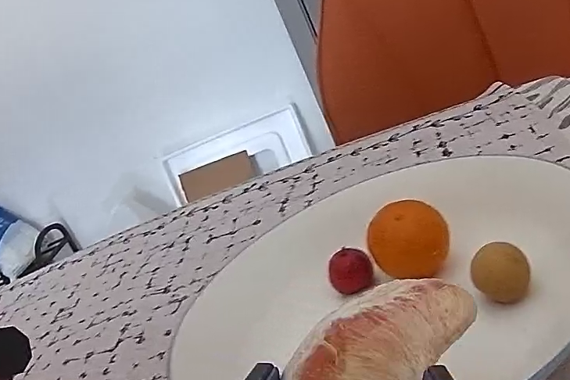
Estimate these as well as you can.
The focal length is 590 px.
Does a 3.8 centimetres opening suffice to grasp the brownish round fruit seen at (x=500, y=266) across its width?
Yes
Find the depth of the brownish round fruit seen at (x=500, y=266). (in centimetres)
23.8 centimetres
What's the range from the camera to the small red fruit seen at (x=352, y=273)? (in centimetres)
29.4 centimetres
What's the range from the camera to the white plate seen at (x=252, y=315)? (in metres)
0.289 metres
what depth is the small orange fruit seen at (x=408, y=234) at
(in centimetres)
27.0 centimetres
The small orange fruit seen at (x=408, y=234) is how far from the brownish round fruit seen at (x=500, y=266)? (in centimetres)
5.0 centimetres
